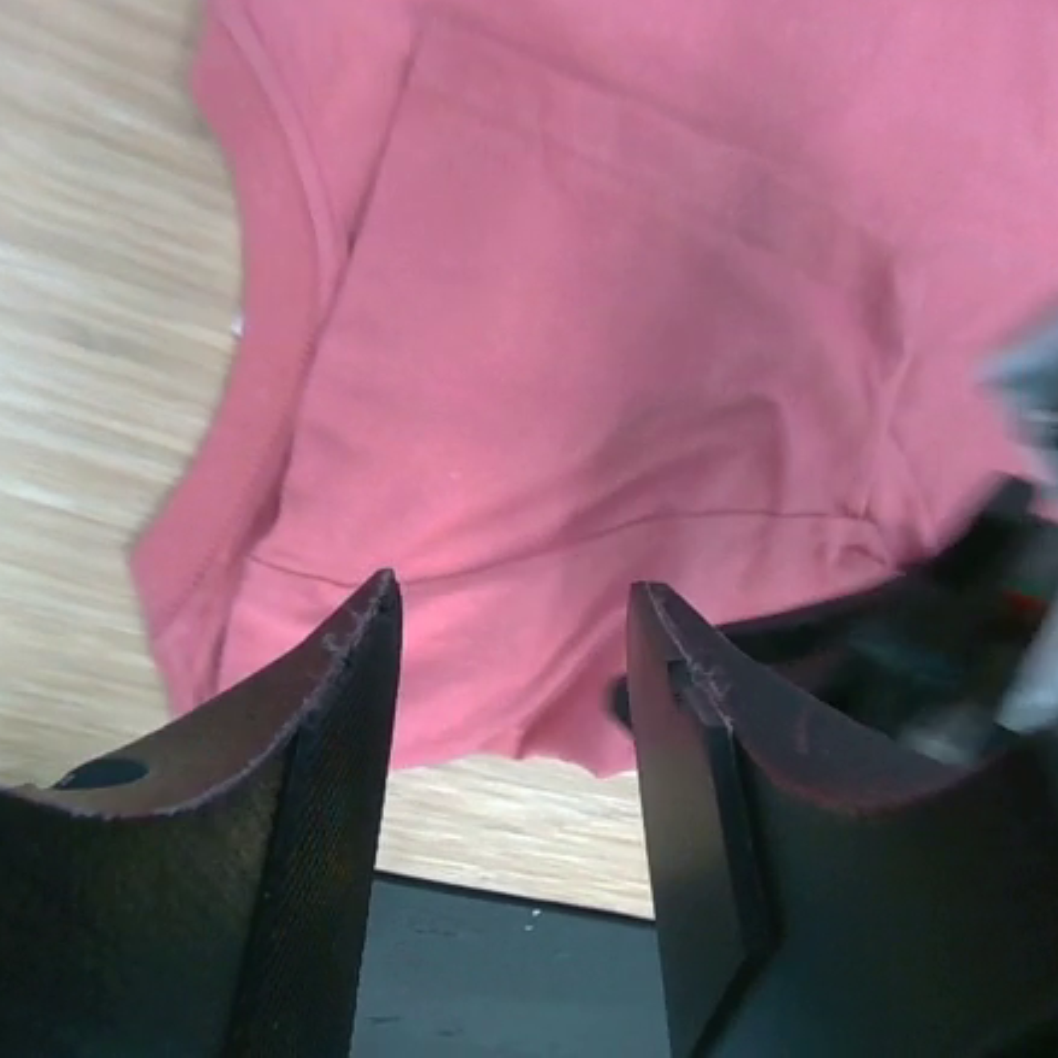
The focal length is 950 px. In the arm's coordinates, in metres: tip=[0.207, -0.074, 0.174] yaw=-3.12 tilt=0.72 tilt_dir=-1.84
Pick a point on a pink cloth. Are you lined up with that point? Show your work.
Pink cloth: at (649, 213)
Spot straight below the gripper: (398, 444)
Error right in the picture ≈ 0.084 m
Error up in the picture ≈ 0.074 m
Picture right, in the arm's axes = (cos(yaw), sin(yaw)) = (cos(-3.12), sin(-3.12)) = (-1.000, -0.022)
Picture up, in the arm's axes = (-sin(yaw), cos(yaw)) = (0.022, -1.000)
Move = error right · picture right + error up · picture up = 0.084 · (-1.000, -0.022) + 0.074 · (0.022, -1.000) = (-0.082, -0.076) m
New position = tip + move = (0.207, -0.074) + (-0.082, -0.076) = (0.125, -0.150) m
Length of the move = √((-0.082)² + (-0.076)²) = 0.112 m
Lined up (within 0.02 m)? 0.112 ≥ 0.02, so no
